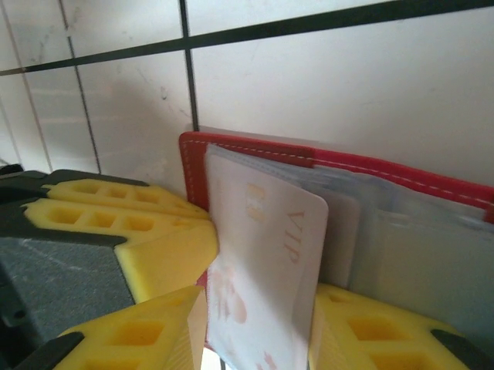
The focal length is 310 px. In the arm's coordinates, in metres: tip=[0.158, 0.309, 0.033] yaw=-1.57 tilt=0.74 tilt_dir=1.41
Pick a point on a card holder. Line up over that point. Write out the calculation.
Card holder: pixel (255, 146)
Going straight down, the gripper lands at: (267, 289)
Gap right in the image ≈ -0.013 m
Gap up in the image ≈ 0.043 m
Image right, in the arm's axes = (cos(yaw), sin(yaw)) = (cos(-1.57), sin(-1.57)) = (0.001, -1.000)
Image up, in the arm's axes = (-sin(yaw), cos(yaw)) = (1.000, 0.001)
Move = gap right · image right + gap up · image up = -0.013 · (0.001, -1.000) + 0.043 · (1.000, 0.001) = (0.043, 0.013) m
Target = tip + move = (0.158, 0.309) + (0.043, 0.013) = (0.201, 0.322) m
Distance to move = √(0.043² + 0.013²) = 0.045 m
Already lined up (within 0.02 m)? 0.045 ≥ 0.02, so no
